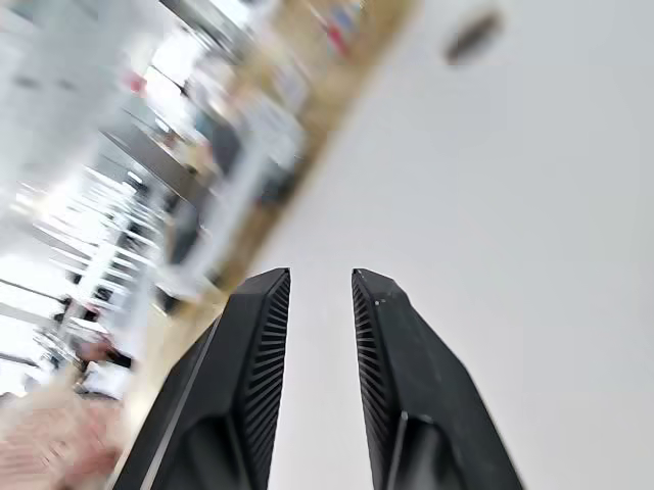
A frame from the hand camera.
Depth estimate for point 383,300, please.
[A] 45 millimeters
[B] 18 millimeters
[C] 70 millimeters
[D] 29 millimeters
C

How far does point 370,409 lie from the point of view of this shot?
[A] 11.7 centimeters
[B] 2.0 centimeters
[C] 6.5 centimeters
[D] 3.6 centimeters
C

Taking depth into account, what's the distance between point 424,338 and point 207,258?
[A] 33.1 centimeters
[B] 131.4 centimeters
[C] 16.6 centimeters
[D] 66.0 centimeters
A

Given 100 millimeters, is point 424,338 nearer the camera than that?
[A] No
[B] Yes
B

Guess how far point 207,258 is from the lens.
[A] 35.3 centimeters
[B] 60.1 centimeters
A

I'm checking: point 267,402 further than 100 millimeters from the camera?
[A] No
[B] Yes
A

